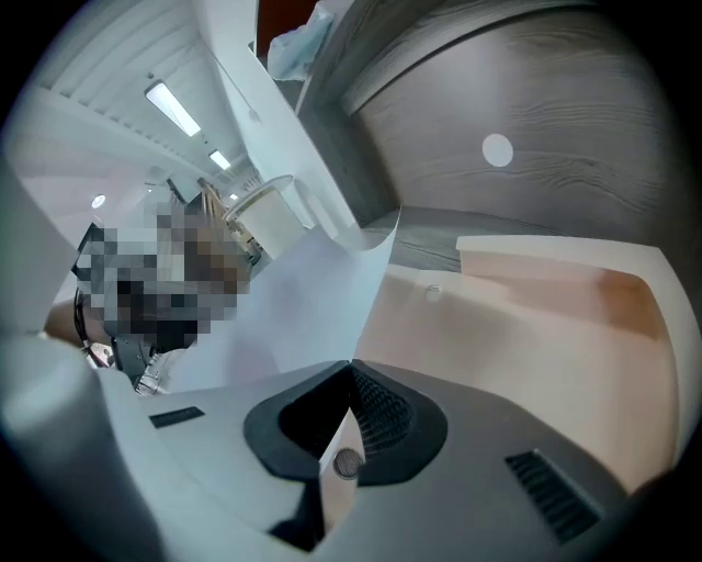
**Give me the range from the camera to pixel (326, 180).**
Around 761 millimetres

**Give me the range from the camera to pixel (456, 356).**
Around 129 millimetres

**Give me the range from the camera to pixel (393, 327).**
Around 184 millimetres

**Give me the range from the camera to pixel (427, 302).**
Around 183 millimetres

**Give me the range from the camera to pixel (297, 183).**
Around 1283 millimetres

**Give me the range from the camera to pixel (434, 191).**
Around 309 millimetres

